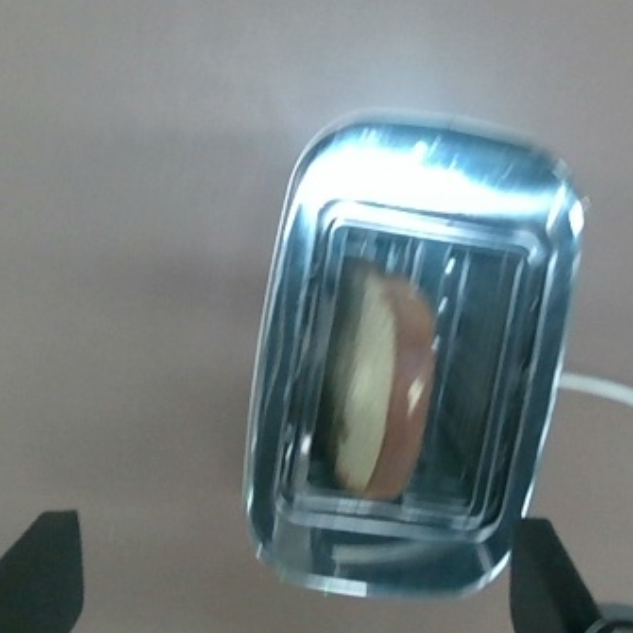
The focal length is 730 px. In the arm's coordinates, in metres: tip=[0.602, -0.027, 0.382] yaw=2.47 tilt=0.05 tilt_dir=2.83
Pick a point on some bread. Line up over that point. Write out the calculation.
Bread: at (382, 331)
Spot straight below the gripper: (309, 347)
Offset right in the image ≈ 0.034 m
Offset up in the image ≈ 0.012 m
Image right, in the arm's axes = (cos(yaw), sin(yaw)) = (cos(2.47), sin(2.47)) = (-0.783, 0.622)
Image up, in the arm's axes = (-sin(yaw), cos(yaw)) = (-0.622, -0.783)
Move = offset right × image right + offset up × image up = 0.034 × (-0.783, 0.622) + 0.012 × (-0.622, -0.783) = (-0.034, 0.012) m
Target = tip + move = (0.602, -0.027) + (-0.034, 0.012) = (0.568, -0.015) m
Distance to move = √((-0.034)² + 0.012²) = 0.036 m
Lined up before moving (within 0.02 m)? 0.036 ≥ 0.02, so no
